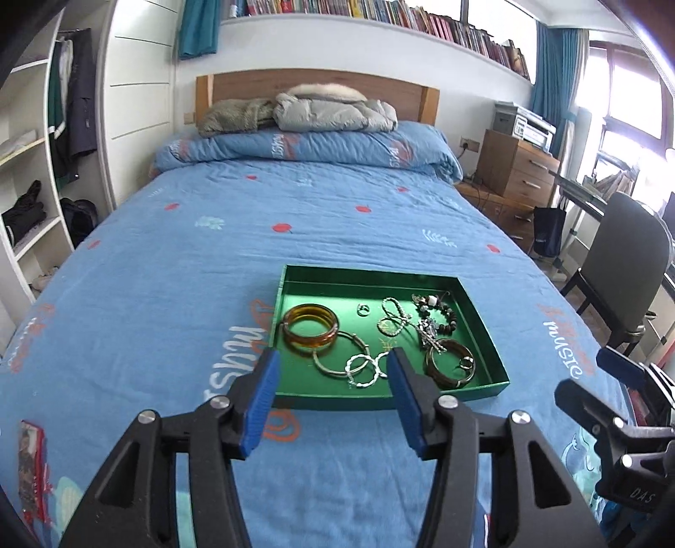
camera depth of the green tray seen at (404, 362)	4.1 inches.
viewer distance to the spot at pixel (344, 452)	8.7 inches.
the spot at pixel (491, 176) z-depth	58.0 inches.
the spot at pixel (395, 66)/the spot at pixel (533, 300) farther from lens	The spot at pixel (395, 66).
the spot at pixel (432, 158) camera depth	44.1 inches.
